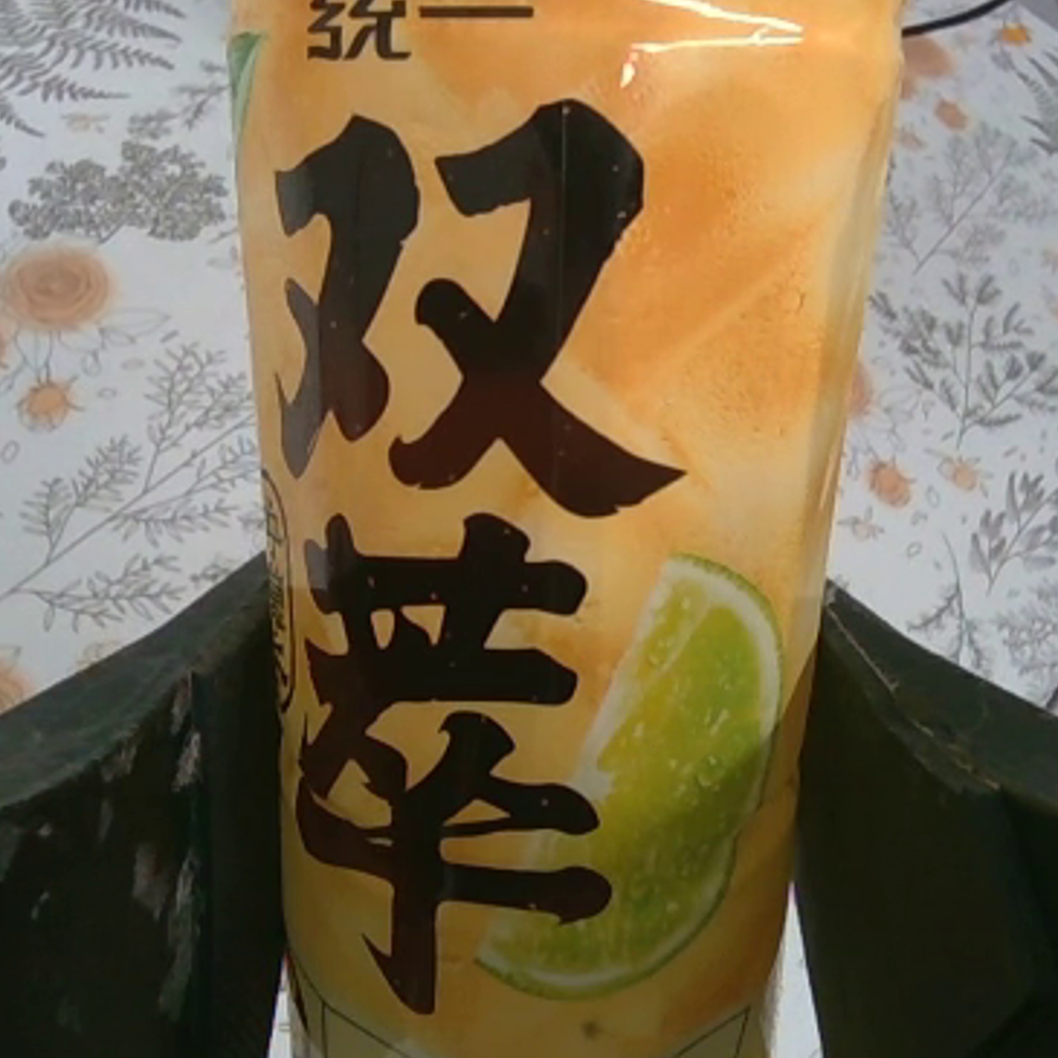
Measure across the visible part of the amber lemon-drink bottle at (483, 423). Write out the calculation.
True span ≈ 4.9 cm
Endpoints: (262, 423), (844, 423)
Span in pixels = 844 − 262 = 582 px
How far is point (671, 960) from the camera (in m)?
0.10
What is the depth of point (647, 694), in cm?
9.1
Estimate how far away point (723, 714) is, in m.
0.09
